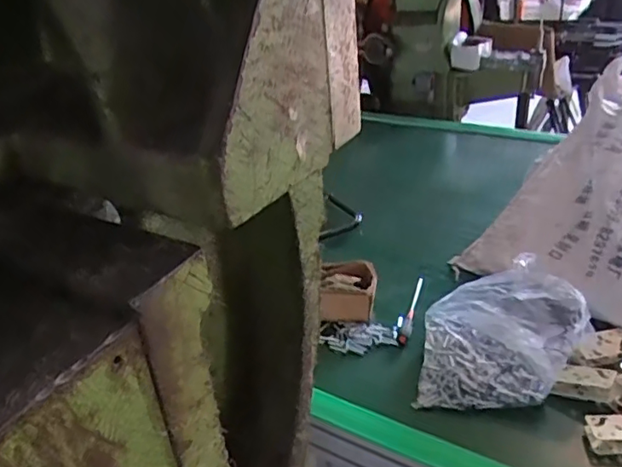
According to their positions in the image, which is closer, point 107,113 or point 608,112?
point 107,113

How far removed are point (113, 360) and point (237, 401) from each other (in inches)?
4.50

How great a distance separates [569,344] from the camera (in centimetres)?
74.5

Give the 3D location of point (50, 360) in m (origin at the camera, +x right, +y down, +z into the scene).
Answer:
(-0.058, 0.028, 0.130)

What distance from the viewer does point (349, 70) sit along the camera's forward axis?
7.95 inches

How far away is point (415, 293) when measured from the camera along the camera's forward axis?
1.005 metres

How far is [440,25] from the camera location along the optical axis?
1914 mm

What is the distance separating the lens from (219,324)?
228 mm

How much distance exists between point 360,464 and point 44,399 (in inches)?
28.31

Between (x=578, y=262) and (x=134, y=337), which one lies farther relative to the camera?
(x=578, y=262)

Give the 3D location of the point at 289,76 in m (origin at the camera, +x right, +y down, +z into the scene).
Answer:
(-0.006, -0.046, 0.171)

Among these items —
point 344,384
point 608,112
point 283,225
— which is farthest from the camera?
point 608,112

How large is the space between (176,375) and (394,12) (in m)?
2.122

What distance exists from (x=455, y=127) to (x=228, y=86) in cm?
164.8

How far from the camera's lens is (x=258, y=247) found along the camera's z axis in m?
0.215

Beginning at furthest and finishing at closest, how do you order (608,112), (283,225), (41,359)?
(608,112), (283,225), (41,359)

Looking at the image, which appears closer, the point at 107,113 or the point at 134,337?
the point at 134,337

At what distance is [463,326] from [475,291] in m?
0.054

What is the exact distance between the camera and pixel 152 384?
151 mm

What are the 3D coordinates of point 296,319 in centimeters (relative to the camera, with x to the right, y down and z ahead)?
(-0.6, 3.3, 22.3)

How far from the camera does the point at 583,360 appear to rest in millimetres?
813

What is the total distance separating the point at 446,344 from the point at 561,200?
37.9 centimetres

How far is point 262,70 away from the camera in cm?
16.0
